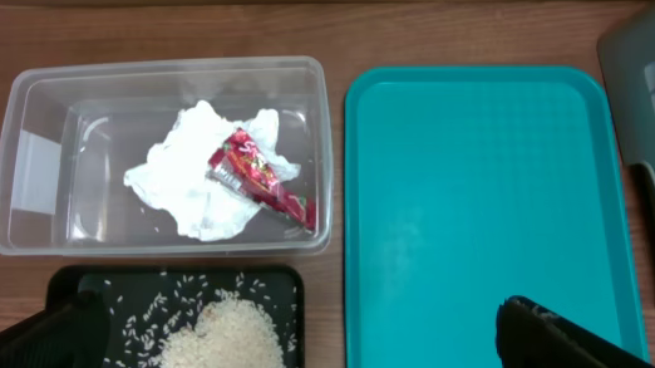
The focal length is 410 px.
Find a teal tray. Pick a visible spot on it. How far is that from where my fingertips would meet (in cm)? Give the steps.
Where the fingertips would meet: at (301, 312), depth ≈ 9.5 cm
Teal tray: at (486, 219), depth ≈ 45.9 cm
Ahead = object depth − fingertip depth = 45.9 − 9.5 = 36.4 cm
Right of the fingertips ≈ 20.5 cm
Down from the fingertips ≈ 2.4 cm
Total distance = √(ahead² + right² + down²) = √(36.4² + 20.5² + 2.4²) = 41.8 cm
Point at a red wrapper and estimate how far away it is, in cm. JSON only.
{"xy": [241, 171], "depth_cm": 42.9}
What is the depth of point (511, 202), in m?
0.461
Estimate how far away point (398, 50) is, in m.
0.511
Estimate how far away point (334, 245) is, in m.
0.461
